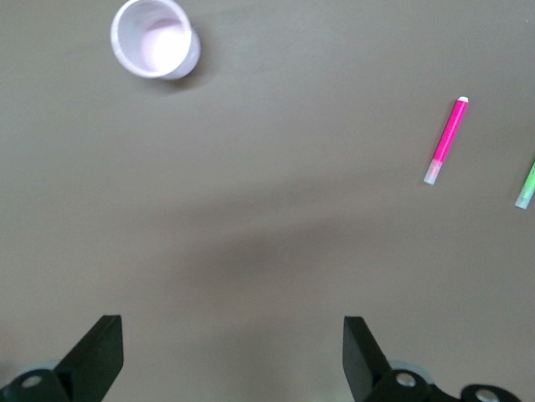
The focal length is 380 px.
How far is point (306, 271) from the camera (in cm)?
58.3
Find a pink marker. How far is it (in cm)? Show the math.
Position in the image: (460, 106)
Endpoints: (428, 183), (464, 97)
Apparent span = sqrt((464 - 428)**2 + (183 - 97)**2) = 93 px
Physical span ~ 13.0 cm
Distance = focal length * physical span / apparent span = 380 * 13.0 / 93 = 53.1 cm
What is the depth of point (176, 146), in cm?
54.0
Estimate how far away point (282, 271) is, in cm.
58.2
